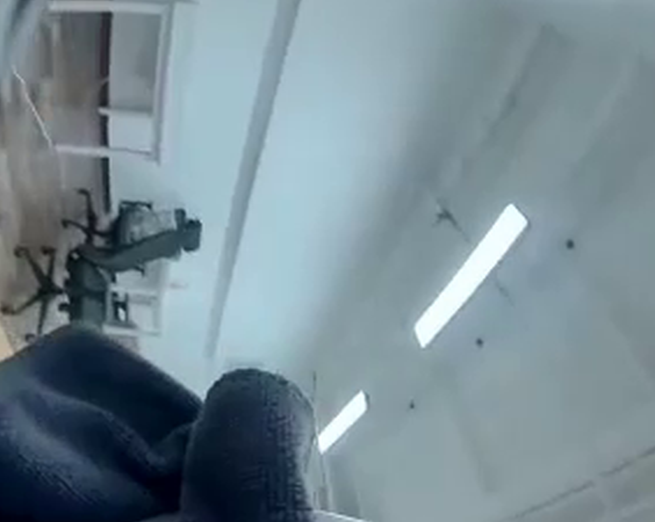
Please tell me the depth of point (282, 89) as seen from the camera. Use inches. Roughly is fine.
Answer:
115 inches.
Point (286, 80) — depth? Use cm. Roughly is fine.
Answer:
288 centimetres.
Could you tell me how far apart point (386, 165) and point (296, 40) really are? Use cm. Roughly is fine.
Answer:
137 centimetres.
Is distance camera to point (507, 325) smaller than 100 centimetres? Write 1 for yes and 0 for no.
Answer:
0
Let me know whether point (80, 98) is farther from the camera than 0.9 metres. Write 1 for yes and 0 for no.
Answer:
1
